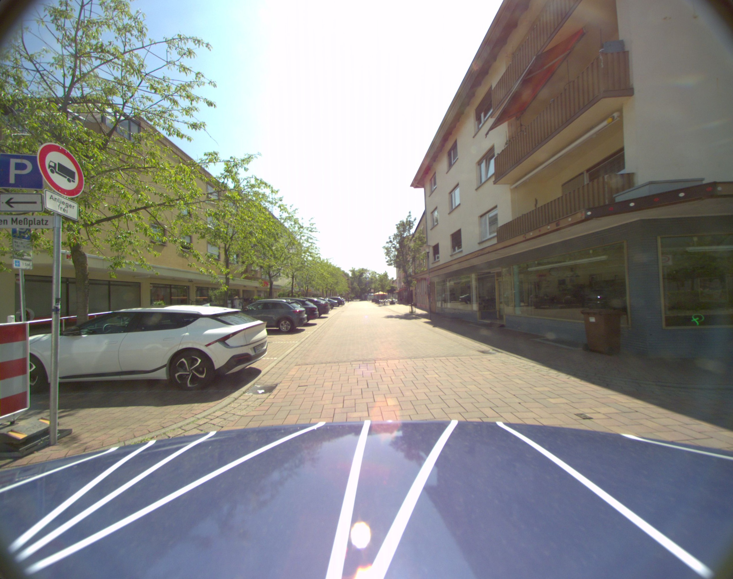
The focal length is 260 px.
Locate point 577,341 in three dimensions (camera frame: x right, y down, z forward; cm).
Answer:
(622, 145, 765)

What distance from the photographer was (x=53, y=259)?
8.88 metres

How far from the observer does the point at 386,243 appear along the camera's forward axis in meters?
24.0

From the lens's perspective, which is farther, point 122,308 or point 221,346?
point 122,308

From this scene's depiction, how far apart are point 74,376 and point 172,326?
70.0 inches

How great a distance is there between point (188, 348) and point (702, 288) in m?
15.4

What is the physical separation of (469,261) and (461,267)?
349 centimetres

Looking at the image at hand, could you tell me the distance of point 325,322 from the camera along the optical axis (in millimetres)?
17618

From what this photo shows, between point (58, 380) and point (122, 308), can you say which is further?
point (122, 308)

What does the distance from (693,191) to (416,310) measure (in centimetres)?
2111

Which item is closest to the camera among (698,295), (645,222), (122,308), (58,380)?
(58,380)

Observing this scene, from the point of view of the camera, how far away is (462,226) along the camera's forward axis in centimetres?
1524

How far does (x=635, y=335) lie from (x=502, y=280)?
5563mm

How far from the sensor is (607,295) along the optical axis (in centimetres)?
1033

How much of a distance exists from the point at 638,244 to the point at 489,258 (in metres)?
5.44

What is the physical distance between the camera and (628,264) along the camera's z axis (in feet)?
20.0

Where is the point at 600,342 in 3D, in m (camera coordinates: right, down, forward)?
(5.47, 1.17, 6.06)

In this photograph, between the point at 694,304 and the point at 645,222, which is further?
the point at 694,304

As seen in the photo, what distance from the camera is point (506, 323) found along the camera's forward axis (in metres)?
11.3

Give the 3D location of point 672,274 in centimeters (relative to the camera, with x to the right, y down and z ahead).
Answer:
(1191, -72, 1007)

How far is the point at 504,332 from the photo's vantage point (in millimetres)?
10804

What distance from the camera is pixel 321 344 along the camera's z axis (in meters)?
9.87

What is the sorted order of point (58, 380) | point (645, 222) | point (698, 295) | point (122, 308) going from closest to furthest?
point (58, 380) → point (645, 222) → point (698, 295) → point (122, 308)
